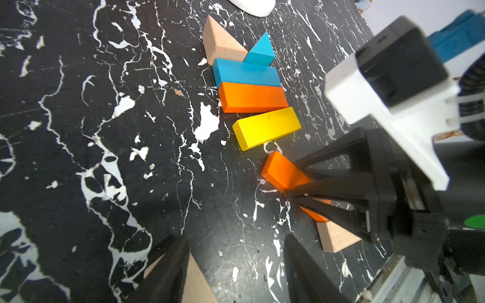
Question: Before I pick it up, is the yellow bar seen at column 256, row 129 wider than 0.02 m? Answer yes or no.
Answer: yes

